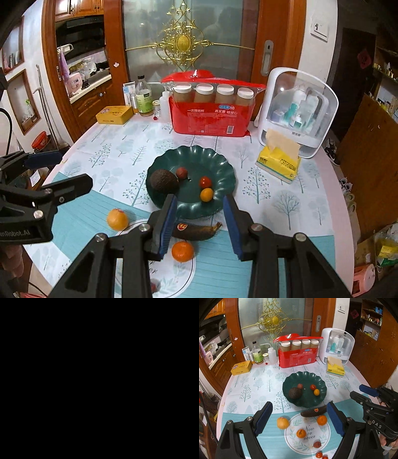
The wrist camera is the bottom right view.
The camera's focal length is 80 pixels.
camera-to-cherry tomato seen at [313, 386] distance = 16.1in
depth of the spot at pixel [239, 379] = 18.5in
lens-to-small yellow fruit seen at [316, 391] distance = 15.4in
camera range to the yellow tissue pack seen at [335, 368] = 19.5in
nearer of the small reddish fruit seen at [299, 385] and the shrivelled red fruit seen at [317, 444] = The shrivelled red fruit
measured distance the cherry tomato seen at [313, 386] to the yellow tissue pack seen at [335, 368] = 9.0in
